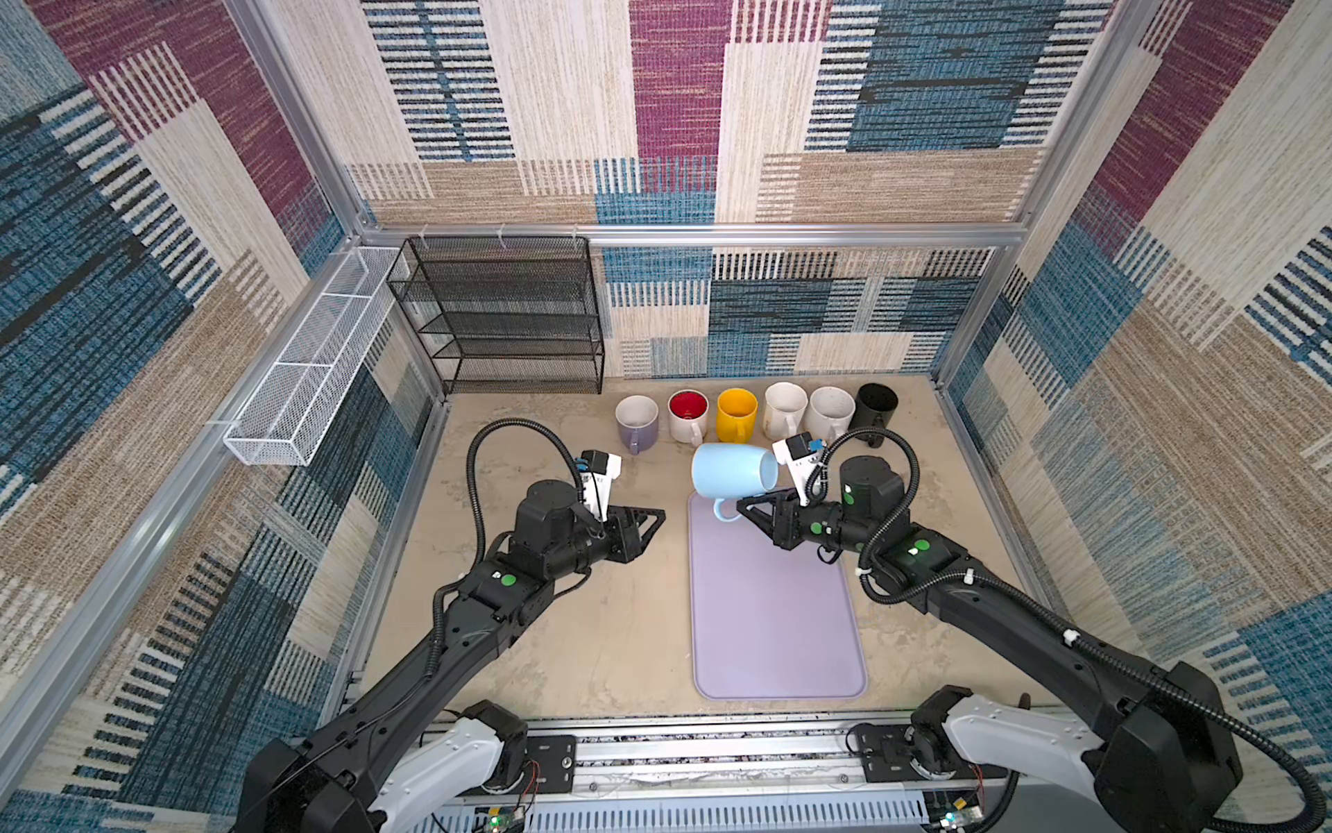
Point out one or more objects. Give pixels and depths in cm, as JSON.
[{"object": "black mug", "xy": [875, 402], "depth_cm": 107.0}, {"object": "black wire shelf rack", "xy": [495, 315], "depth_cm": 112.4}, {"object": "white wire mesh basket", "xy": [284, 423], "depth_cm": 71.3}]
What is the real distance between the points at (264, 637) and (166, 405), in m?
0.35
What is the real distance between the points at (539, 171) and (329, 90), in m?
0.31
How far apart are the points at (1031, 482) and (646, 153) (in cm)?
90.8
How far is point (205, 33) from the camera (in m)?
0.66
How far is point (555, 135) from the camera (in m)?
0.84
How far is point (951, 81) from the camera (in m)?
0.79
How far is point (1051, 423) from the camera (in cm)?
92.7
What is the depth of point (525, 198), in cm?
92.4
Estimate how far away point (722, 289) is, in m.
1.09
